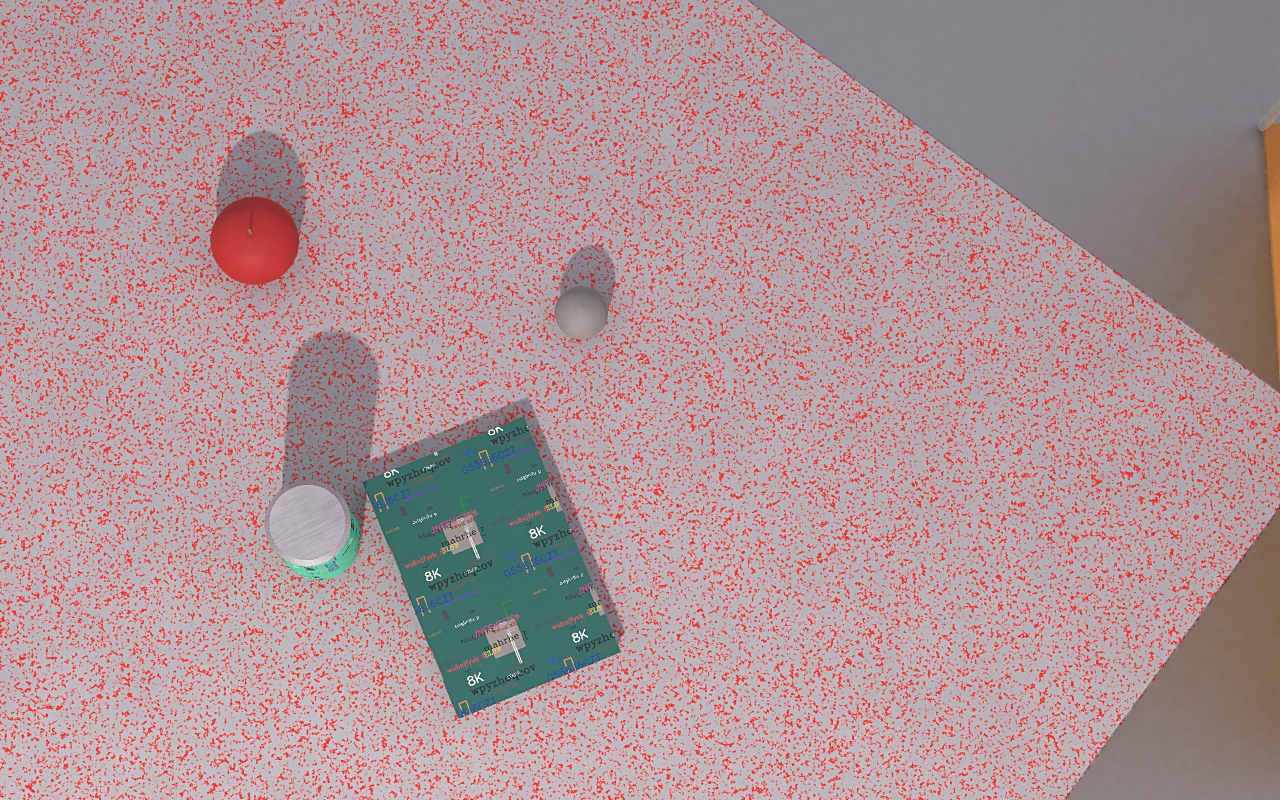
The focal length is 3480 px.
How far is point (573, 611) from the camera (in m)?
2.75
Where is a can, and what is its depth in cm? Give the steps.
Location: (313, 530)
Edge pixels: (280, 557), (345, 503)
Apparent span = √((345 - 280)² + (557 - 503)²) = 85 px
Physical span ≈ 6.4 cm
Depth = focal length × physical span / apparent span = 3480 × 6.4 / 85 = 262.0 cm
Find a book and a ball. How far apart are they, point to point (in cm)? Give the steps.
Book: pixel (491, 567), depth ≈ 275.6 cm
Ball: pixel (581, 312), depth ≈ 276.0 cm
Gap across the image ≈ 21.4 cm
Depth gap = 276.0 - 275.6 = 0.4 cm
Distance = √(gap across the image² + depth gap²) = √(21.4² + 0.4²) = 21.4 cm
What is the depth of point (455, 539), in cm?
275.9
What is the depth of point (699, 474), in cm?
278.5
